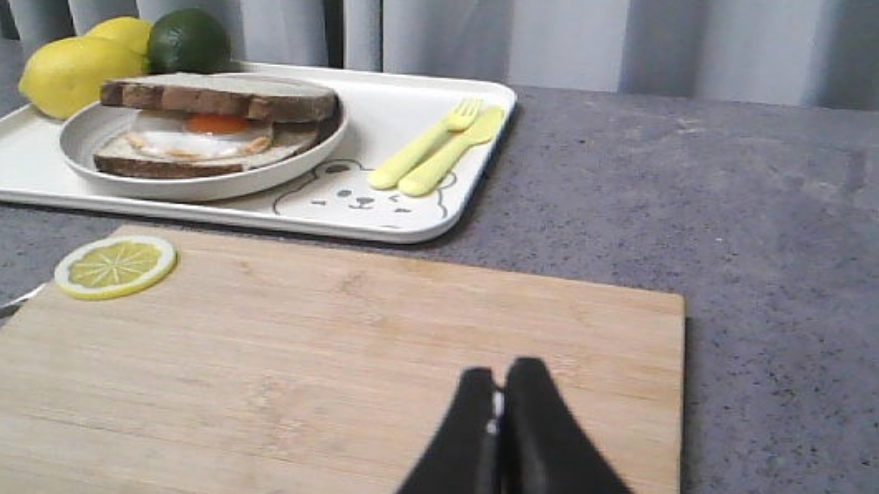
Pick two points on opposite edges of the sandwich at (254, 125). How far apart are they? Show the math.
Real size ≈ 14.2 cm
Opposite edges: (131, 125), (337, 125)
Size in pixels = 337 - 131 = 206 px
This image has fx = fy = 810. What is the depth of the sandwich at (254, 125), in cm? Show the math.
Distance = focal length · real size / size in pixels = 810 · 14.2 / 206 = 55.8 cm
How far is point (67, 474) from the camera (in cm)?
31.8
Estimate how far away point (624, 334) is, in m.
0.40
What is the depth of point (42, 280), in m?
0.45
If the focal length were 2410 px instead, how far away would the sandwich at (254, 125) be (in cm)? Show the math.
Distance = focal length · real size / size in pixels = 2410 · 14.2 / 206 = 166.1 cm
